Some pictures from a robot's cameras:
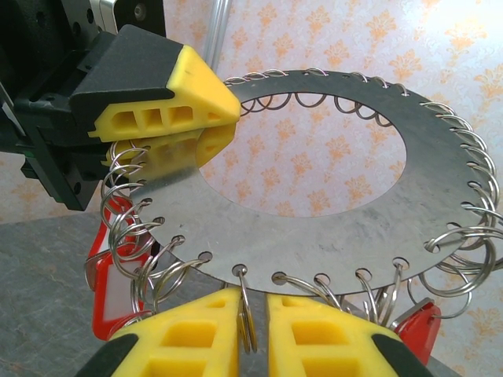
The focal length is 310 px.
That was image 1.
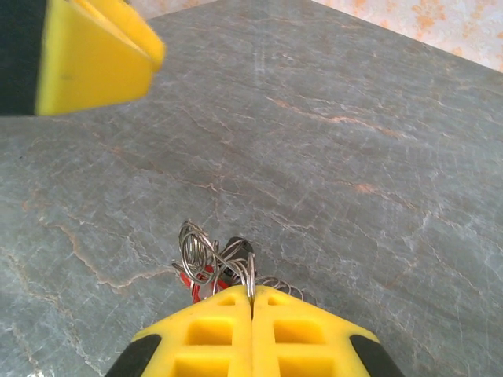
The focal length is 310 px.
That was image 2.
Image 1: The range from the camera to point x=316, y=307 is 0.075 m.
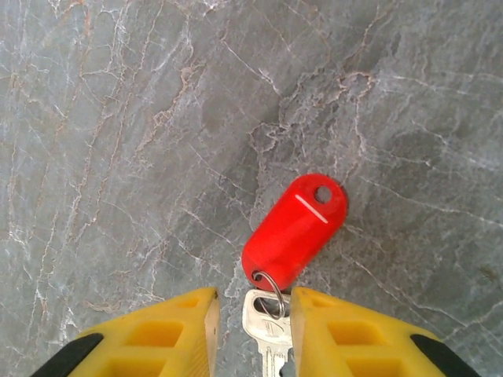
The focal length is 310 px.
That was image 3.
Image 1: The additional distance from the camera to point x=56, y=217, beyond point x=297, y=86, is 0.453 m.
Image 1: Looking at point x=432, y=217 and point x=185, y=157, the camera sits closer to point x=432, y=217.
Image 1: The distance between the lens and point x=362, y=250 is 0.089 m.
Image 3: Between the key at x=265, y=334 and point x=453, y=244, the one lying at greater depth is the key at x=265, y=334.
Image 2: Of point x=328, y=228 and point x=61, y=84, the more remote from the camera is point x=328, y=228.
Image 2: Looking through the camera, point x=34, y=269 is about 0.249 m away.
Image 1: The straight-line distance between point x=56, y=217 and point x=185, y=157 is 0.645 m.
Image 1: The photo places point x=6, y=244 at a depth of 0.523 m.
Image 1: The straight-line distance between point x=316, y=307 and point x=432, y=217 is 0.050 m.
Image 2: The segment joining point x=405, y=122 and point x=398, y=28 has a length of 0.288 m.
